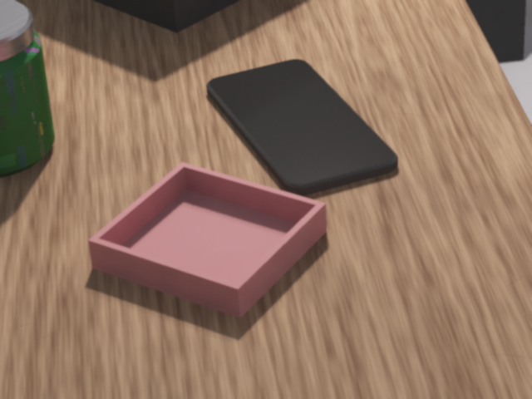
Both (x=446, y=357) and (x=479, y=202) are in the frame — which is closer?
(x=446, y=357)

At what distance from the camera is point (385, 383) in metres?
0.812

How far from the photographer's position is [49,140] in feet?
3.339

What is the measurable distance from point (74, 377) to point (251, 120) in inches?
10.64

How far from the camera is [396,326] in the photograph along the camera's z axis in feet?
2.798

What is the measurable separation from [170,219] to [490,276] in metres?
0.199

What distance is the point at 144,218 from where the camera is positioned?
0.942 metres

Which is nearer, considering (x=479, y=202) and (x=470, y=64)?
(x=479, y=202)

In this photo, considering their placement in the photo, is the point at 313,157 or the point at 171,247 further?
the point at 313,157

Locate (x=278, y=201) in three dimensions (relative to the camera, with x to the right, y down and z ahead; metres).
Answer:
(0.007, 0.001, 0.938)

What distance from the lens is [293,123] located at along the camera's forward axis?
3.375 ft

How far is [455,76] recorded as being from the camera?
1089 millimetres

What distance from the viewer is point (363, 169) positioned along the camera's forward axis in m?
0.976

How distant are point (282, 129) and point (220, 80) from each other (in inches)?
3.28

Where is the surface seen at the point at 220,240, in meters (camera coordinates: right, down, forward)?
(-0.027, 0.025, 0.926)

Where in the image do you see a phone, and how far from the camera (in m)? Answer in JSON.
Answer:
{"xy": [301, 127], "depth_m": 1.024}

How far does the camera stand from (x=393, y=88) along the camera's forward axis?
1.079 metres
